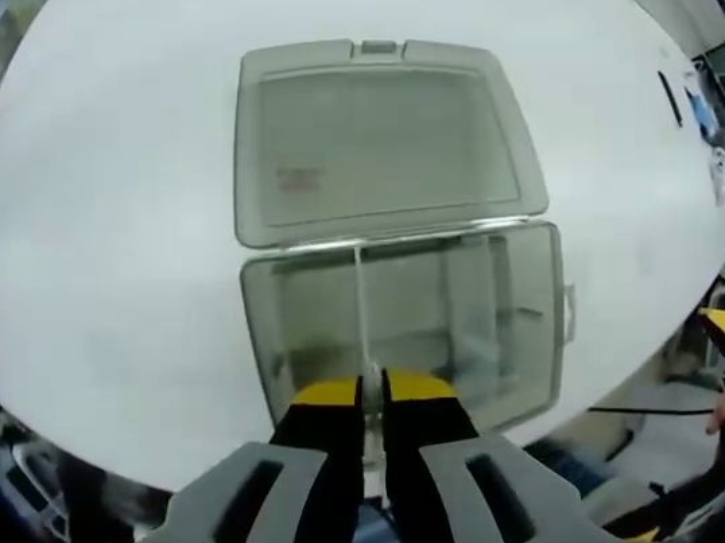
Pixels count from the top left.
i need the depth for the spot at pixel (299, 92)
0.139 meters
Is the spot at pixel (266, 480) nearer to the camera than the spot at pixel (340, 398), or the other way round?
the spot at pixel (266, 480)
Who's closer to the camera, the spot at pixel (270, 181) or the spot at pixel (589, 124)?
the spot at pixel (270, 181)
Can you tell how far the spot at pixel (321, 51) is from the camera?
0.129 meters
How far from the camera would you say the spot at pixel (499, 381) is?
0.180 meters
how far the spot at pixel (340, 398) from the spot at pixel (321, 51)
0.174 meters
